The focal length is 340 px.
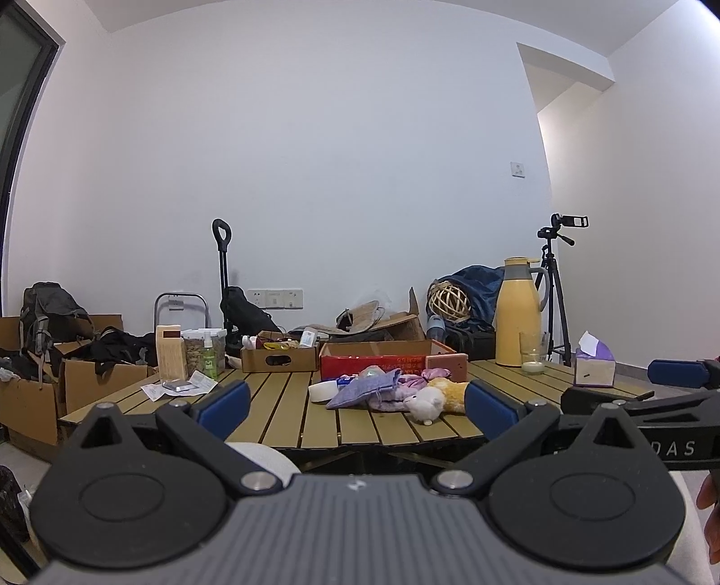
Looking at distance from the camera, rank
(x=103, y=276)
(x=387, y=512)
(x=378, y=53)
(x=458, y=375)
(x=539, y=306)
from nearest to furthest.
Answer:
(x=387, y=512)
(x=458, y=375)
(x=539, y=306)
(x=103, y=276)
(x=378, y=53)

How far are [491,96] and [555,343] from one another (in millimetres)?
1472

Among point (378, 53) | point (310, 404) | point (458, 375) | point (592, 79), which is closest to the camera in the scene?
point (310, 404)

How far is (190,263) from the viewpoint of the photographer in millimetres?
1474

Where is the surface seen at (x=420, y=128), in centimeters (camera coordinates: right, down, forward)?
(32.7, -90.2, 157.4)

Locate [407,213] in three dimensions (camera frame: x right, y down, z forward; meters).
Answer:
(0.236, -0.416, 1.570)

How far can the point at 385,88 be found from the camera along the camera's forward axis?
1.556 metres

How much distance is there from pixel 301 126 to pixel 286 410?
143.0cm

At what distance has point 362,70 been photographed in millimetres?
1543

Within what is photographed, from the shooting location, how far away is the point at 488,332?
127.9 centimetres

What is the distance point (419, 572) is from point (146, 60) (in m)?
2.472

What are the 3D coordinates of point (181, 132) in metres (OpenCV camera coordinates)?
(-0.948, -0.901, 1.452)

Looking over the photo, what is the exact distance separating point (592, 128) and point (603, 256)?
1.158 meters

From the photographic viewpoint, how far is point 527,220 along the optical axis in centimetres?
162.5

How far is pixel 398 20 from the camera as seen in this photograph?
155.6 cm

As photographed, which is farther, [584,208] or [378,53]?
[584,208]

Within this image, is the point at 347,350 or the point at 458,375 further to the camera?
the point at 347,350

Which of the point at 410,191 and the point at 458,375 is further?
the point at 410,191

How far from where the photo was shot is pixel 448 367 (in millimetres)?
744

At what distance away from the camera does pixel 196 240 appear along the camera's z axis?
1.477 m

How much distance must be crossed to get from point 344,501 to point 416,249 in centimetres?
156.9

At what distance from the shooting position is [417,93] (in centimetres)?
157.2

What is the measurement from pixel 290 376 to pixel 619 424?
86.6 cm
